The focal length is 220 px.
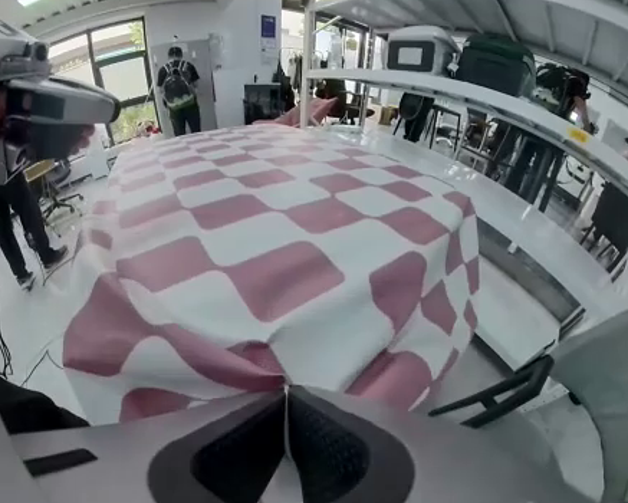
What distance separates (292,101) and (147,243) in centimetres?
518.9

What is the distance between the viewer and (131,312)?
0.407ft

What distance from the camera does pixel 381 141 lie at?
52.12 inches

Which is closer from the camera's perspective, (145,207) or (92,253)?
(92,253)

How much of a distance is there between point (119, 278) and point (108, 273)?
0.054 feet

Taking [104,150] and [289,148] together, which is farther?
[104,150]

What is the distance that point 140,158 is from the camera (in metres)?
0.455

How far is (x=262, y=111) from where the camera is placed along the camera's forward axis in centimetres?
386.8

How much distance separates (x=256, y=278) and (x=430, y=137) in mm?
4092

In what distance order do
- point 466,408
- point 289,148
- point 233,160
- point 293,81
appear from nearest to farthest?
point 233,160, point 289,148, point 466,408, point 293,81

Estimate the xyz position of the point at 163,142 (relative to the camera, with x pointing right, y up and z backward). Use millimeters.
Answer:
(-491, 380, -599)

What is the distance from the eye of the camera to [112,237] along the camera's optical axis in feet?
0.630

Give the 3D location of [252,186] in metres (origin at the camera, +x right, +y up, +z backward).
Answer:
(-0.088, 0.097, -0.306)

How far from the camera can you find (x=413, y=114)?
2925 millimetres

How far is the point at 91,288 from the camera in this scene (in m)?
0.132

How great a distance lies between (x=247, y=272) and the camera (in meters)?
0.171

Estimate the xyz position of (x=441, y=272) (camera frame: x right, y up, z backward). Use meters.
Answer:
(0.153, -0.022, -0.243)

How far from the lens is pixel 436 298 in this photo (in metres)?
0.223

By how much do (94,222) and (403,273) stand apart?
1.293 ft

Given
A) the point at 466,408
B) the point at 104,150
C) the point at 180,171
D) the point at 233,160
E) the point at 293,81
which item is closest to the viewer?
the point at 180,171

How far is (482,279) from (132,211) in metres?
1.536

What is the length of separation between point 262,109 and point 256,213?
181.26 inches
